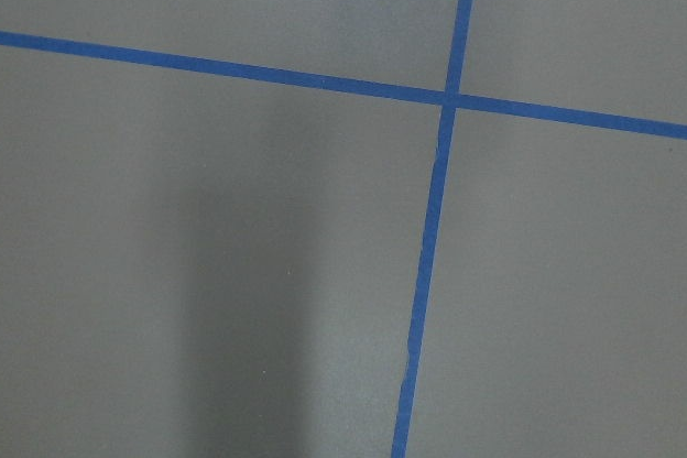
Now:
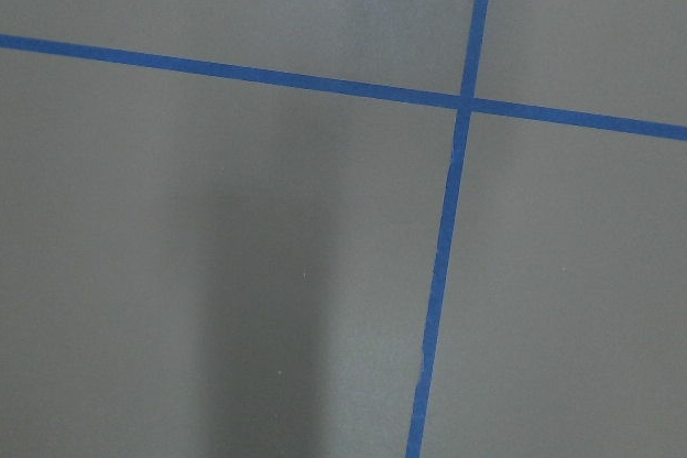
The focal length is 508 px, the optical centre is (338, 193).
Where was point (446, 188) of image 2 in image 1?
[431, 185]
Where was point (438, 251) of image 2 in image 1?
[423, 248]
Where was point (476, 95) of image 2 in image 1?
[460, 91]
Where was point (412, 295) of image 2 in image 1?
[397, 293]
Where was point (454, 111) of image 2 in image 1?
[438, 108]
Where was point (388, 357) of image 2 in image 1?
[373, 355]
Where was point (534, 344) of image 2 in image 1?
[519, 340]
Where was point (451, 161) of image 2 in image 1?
[436, 157]
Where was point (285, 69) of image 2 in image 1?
[268, 65]
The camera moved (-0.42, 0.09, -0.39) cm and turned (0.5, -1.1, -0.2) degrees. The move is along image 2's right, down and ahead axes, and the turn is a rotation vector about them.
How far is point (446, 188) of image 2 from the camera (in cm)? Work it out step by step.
In image 1: (431, 185)
Lens distortion: small
Without the rotation = (431, 185) rotated by (-0.5, 1.1, 0.2) degrees = (441, 190)
Shift in x = 441 − 446 = -5 px, too small to triangulate
Depth by eye ≈ 37.4 cm
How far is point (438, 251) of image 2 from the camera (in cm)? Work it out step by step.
In image 1: (423, 248)
Lens distortion: small
Without the rotation = (423, 248) rotated by (-0.5, 1.1, 0.2) degrees = (433, 253)
Shift in x = 433 − 438 = -5 px, too small to triangulate
Depth by eye ≈ 37.3 cm
